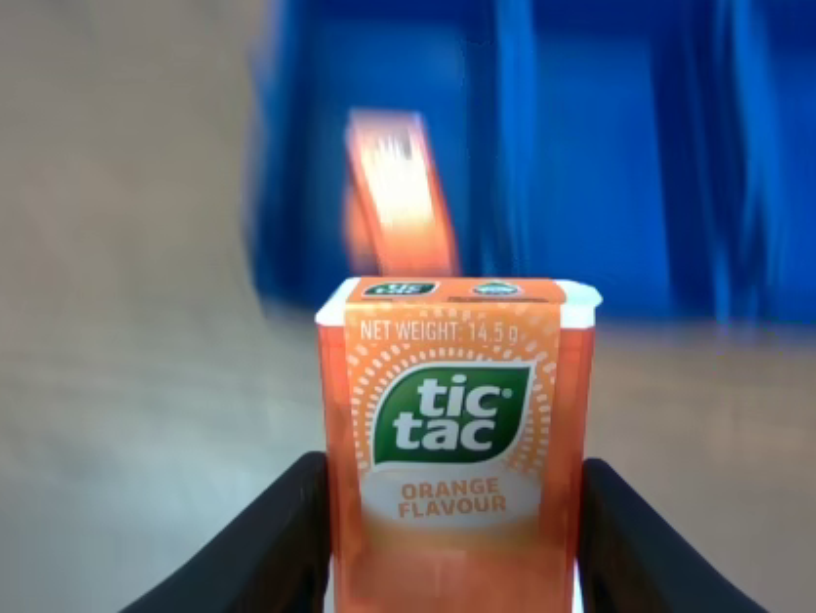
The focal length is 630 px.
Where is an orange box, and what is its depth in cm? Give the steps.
Pixel: (457, 356)
Edges: (328, 445), (582, 445)
Size in the image = 582 - 328 = 254 px
Physical size: about 3.2 cm
Distance = focal length * physical size / size in the image = 630 * 3.2 / 254 = 7.9 cm
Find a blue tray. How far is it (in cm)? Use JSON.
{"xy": [709, 133], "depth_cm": 29.1}
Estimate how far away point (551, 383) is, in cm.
7.8
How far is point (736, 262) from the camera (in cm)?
26.6
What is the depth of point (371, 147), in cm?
27.8
